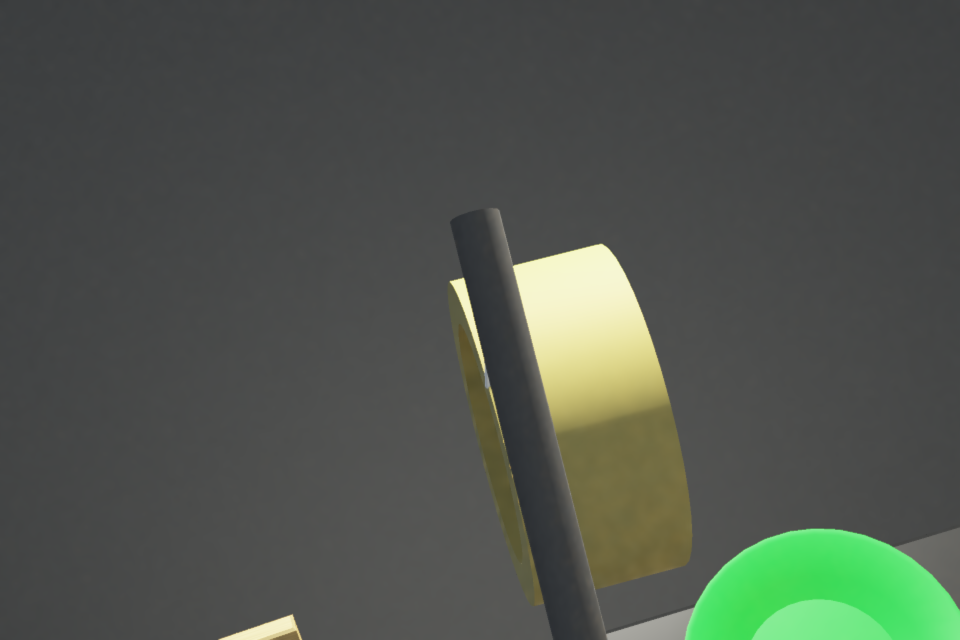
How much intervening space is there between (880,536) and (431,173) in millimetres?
554

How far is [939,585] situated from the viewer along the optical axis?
795mm

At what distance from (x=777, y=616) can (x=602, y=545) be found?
37.5cm

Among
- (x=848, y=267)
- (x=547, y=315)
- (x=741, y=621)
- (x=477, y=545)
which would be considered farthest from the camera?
(x=848, y=267)

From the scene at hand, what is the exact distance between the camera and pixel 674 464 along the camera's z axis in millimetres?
452

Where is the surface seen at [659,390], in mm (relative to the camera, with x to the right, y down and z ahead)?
(50, 20, 450)

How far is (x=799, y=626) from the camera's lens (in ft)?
2.641

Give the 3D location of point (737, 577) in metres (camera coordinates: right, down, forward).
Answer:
(0.128, 0.128, 0.801)

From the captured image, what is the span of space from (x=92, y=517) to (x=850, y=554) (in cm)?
85.5

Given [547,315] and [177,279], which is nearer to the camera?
[547,315]

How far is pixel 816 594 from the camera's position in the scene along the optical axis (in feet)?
2.658

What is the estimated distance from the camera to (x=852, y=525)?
1452mm

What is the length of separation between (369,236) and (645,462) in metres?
1.143

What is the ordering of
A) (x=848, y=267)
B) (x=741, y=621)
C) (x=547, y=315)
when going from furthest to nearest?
(x=848, y=267), (x=741, y=621), (x=547, y=315)

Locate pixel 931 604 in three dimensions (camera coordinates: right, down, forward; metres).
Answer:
(0.223, 0.140, 0.795)

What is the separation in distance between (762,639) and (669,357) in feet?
2.391

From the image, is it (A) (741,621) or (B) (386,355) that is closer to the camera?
(A) (741,621)

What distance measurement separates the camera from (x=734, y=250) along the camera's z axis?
1563 mm

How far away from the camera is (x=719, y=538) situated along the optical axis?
1449mm

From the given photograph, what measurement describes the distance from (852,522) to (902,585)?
0.666m

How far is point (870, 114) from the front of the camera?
1.621m

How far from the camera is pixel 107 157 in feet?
5.304

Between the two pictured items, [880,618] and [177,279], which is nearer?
[880,618]
